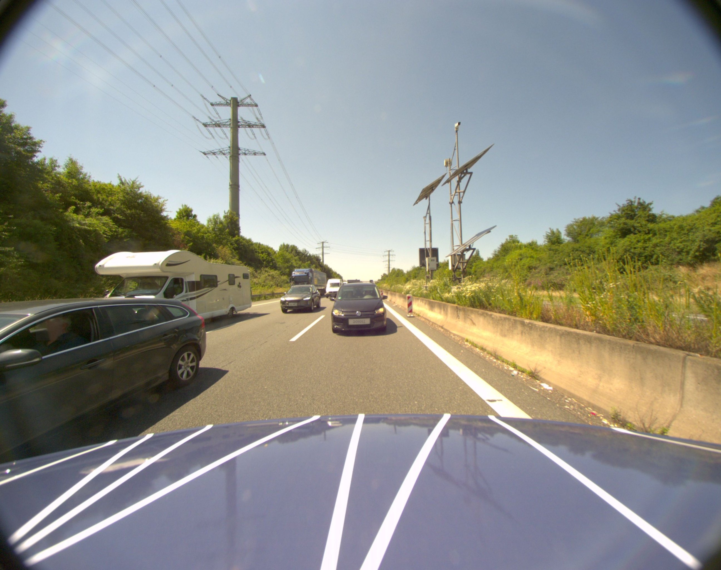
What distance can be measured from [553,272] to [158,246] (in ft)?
154

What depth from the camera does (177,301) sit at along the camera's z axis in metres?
9.50

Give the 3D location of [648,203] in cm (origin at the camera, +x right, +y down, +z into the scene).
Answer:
(2954, -863, 2611)

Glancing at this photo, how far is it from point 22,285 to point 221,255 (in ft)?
78.9

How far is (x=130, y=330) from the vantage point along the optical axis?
3662mm

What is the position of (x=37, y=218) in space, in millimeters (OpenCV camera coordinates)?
(-19458, -4135, 15186)

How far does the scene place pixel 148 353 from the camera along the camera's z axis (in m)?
3.32

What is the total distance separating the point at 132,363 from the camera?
3.10 meters

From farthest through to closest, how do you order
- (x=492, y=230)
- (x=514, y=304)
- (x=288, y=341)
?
(x=492, y=230) > (x=288, y=341) > (x=514, y=304)

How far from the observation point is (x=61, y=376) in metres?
2.40

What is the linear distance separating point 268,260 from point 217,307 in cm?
4731

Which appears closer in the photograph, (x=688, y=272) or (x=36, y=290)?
(x=36, y=290)

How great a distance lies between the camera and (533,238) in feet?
180

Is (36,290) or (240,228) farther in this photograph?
(240,228)

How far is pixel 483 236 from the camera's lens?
8.76 m

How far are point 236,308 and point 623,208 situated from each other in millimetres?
39182

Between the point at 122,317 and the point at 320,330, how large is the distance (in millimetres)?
6425

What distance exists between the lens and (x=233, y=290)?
1318 centimetres

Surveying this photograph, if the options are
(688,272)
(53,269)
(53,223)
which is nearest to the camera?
(53,269)

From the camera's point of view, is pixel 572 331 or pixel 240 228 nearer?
pixel 572 331

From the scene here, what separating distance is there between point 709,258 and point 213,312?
36.8m

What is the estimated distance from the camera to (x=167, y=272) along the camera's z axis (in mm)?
8939

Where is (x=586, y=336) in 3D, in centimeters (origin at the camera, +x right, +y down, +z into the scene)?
(330, 71, 372)
